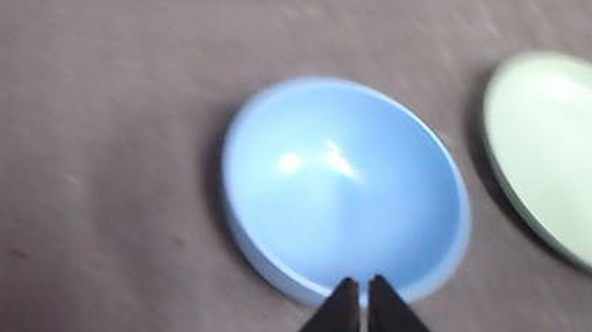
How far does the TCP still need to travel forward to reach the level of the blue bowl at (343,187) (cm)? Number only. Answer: 25.8
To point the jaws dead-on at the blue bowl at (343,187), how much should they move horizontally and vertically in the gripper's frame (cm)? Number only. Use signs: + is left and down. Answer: [1.4, 9.6]
